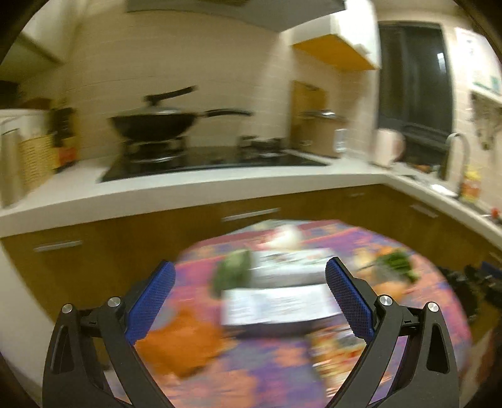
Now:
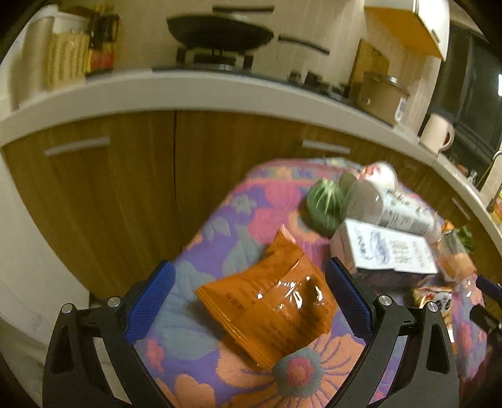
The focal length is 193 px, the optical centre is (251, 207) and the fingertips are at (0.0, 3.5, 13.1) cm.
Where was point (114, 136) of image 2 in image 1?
[84, 237]
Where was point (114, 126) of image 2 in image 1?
[81, 230]
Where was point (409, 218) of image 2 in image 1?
[298, 273]
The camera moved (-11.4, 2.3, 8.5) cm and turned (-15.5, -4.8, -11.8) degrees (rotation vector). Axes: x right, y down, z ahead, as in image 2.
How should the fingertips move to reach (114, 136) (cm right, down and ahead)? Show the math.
Same point in image 1: (84, 237)
Lens distortion: too large to triangulate
Estimated depth ≈ 22.4 cm
Right of the camera ≈ -20.6 cm
Down from the camera ≈ -10.7 cm
From the fingertips = (right, down, depth) - fingertips = (-20.6, -10.7, 22.4) - (0.0, 3.5, 13.1) = (-20.6, -14.2, 9.3) cm
Is that point where the fingertips would close? no
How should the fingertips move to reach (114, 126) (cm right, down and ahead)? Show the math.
Same point in image 1: (81, 230)
Lens distortion: too large to triangulate
Estimated depth ≈ 21.3 cm
Right of the camera ≈ -20.1 cm
Down from the camera ≈ -12.0 cm
From the fingertips = (right, down, depth) - fingertips = (-20.1, -12.0, 21.3) - (0.0, 3.5, 13.1) = (-20.1, -15.5, 8.2) cm
Is that point where the fingertips would close? no
